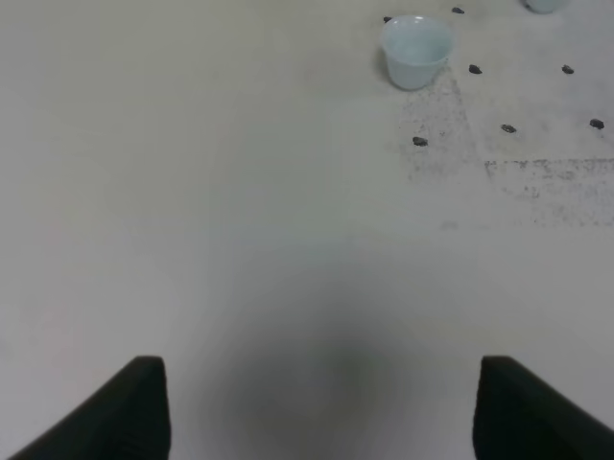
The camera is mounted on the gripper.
the cup located at 416,42 in-plane end effector correction (inches; count right and up as positive) ... [+3.3, +1.3]
lens-to-cup located at 416,42 distance (inches) ... 18.5
